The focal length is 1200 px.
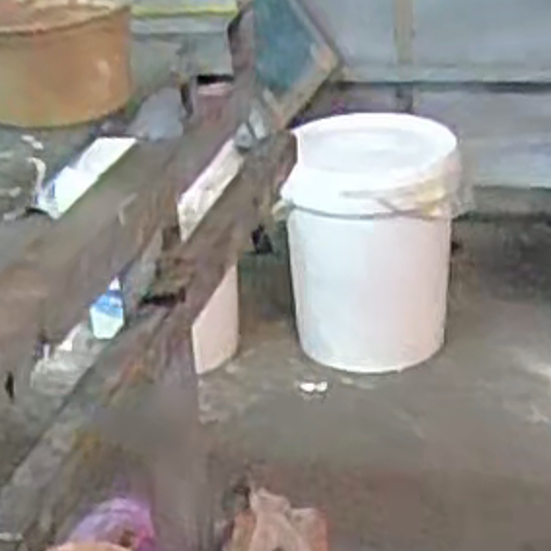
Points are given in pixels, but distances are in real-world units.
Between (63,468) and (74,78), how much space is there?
0.265m

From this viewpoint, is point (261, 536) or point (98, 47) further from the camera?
point (261, 536)

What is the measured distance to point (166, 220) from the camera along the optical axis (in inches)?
35.80

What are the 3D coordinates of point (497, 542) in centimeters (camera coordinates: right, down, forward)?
(36.9, 44.5, 201.7)

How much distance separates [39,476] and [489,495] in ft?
5.033

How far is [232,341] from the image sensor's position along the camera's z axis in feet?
6.892

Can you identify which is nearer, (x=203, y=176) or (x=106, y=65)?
(x=106, y=65)

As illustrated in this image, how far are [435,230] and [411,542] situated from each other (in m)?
0.522

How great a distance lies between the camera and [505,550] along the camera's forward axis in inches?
78.56

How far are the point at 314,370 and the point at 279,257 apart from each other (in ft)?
0.745

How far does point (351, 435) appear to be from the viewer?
2103mm

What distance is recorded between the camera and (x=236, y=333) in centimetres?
210.0

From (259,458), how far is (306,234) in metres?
0.385

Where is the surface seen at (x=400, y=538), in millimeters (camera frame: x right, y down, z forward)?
(207, 440, 2008)

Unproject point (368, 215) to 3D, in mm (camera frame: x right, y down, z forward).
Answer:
(153, -99, 2007)

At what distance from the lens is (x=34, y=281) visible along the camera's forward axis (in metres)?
0.677

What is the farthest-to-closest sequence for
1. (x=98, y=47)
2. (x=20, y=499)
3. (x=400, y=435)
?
(x=400, y=435) → (x=98, y=47) → (x=20, y=499)

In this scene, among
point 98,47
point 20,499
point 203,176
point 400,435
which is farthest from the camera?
point 400,435

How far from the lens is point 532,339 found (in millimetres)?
2298

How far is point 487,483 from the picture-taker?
205.9cm

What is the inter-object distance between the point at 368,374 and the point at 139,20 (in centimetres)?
129.3

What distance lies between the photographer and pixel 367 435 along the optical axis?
2.103 metres

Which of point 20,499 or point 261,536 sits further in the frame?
point 261,536
